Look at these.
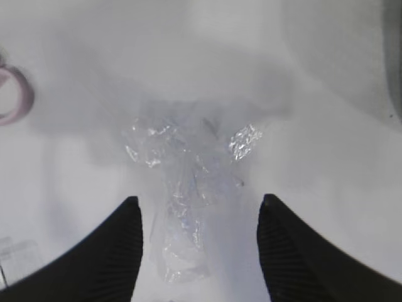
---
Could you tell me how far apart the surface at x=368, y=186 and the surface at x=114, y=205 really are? A string stretched from the surface at x=368, y=186 to the surface at x=114, y=205 would measure 16.3 cm.
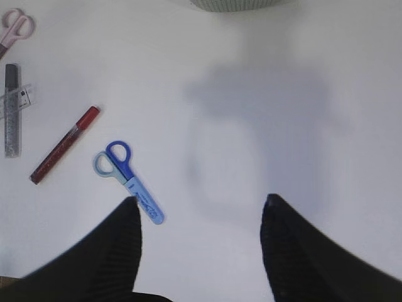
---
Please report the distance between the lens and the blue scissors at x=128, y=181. The blue scissors at x=128, y=181 have a depth from the camera of 39.6 cm.
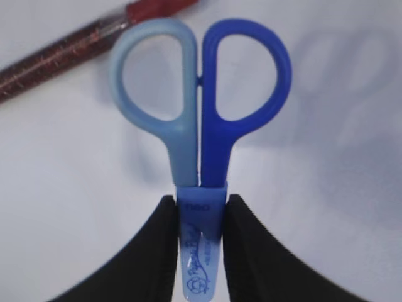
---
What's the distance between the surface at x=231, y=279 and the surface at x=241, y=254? distance from the surface at x=231, y=279 to the surface at x=241, y=254 is roughly 2.4 cm
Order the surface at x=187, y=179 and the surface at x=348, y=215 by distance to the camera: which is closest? The nearer to the camera, of the surface at x=187, y=179 and the surface at x=348, y=215, is the surface at x=187, y=179.
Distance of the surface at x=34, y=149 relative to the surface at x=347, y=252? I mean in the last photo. The real-world distance between the surface at x=347, y=252 and the surface at x=34, y=149 is approximately 19.2 cm.
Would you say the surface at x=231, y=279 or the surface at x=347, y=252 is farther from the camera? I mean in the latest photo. Given the surface at x=231, y=279 and the surface at x=347, y=252, the farther one from the lens is the surface at x=347, y=252.
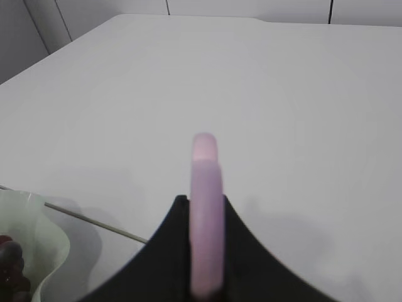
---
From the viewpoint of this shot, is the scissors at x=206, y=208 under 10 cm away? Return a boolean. true
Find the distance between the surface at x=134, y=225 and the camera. The depth at the surface at x=134, y=225 is 32.3 cm.
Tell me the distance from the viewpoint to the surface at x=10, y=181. The camera is separated from the surface at x=10, y=181 by 40.1 cm.
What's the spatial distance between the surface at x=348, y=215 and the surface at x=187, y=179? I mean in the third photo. The direct distance between the surface at x=348, y=215 and the surface at x=187, y=179 works out to 11.9 cm.
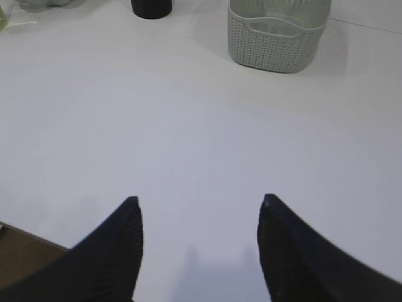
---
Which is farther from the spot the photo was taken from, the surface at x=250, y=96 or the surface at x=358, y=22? From the camera's viewpoint, the farther of the surface at x=250, y=96 and the surface at x=358, y=22 is the surface at x=358, y=22.
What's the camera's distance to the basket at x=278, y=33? From the viewpoint of this photo, the basket at x=278, y=33 is 45.4 cm away.
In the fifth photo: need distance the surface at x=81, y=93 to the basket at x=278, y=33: The distance separating the surface at x=81, y=93 and the basket at x=278, y=33 is roughly 30.6 cm.
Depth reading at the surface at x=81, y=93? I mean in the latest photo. From the look of it, the surface at x=81, y=93 is 46.9 cm from the camera.
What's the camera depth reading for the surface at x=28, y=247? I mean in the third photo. The camera is separated from the surface at x=28, y=247 by 19.8 cm.
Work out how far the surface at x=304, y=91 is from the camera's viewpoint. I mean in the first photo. The distance between the lens and the surface at x=304, y=91 is 19.8 cm.
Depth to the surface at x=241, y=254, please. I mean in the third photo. The camera's distance to the surface at x=241, y=254 comes out to 8.3 cm.
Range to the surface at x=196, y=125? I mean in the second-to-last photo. The depth at the surface at x=196, y=125 is 44.1 cm.
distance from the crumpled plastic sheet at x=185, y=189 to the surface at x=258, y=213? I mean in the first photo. A string stretched from the crumpled plastic sheet at x=185, y=189 to the surface at x=258, y=213 would measure 4.9 cm.
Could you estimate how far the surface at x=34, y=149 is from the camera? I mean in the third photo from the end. The depth at the surface at x=34, y=149 is 17.9 cm.
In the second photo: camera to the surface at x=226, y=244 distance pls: The surface at x=226, y=244 is at a depth of 37.8 cm.
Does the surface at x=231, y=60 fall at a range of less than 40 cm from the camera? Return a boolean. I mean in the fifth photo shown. false
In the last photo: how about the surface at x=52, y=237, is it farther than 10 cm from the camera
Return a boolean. true
